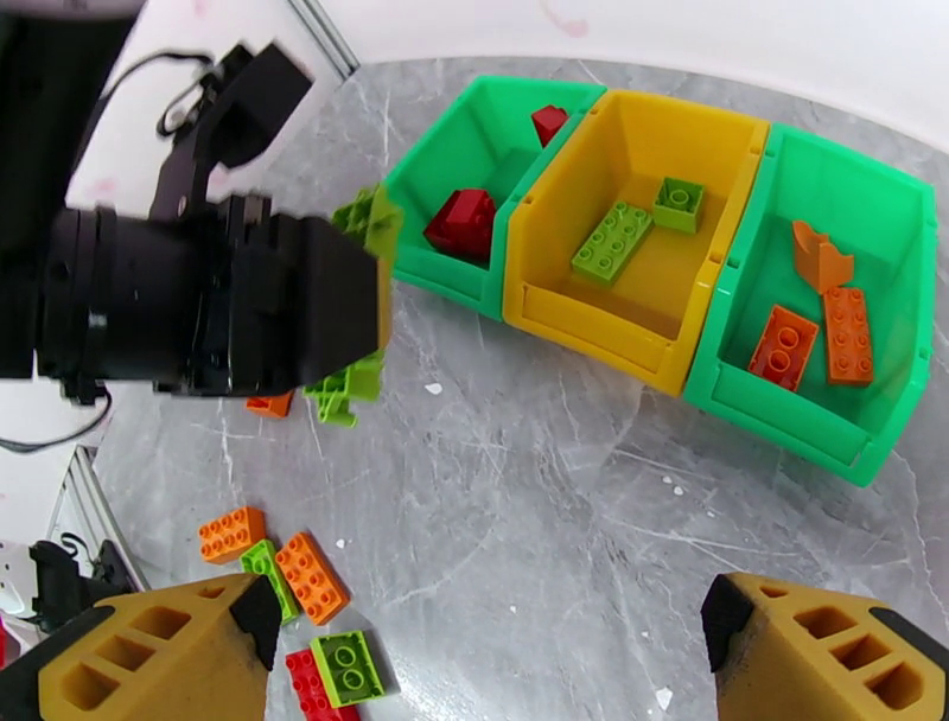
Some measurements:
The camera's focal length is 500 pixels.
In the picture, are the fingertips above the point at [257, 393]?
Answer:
No
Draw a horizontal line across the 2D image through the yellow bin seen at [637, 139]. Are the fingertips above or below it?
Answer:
Below
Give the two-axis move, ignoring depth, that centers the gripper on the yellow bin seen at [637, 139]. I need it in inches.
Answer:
Right by 4.3 inches; up by 3.2 inches
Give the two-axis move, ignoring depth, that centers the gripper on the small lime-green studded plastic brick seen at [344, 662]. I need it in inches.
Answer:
Left by 3.6 inches; down by 7.9 inches
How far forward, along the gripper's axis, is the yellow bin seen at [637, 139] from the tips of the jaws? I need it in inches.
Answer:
12.1 inches
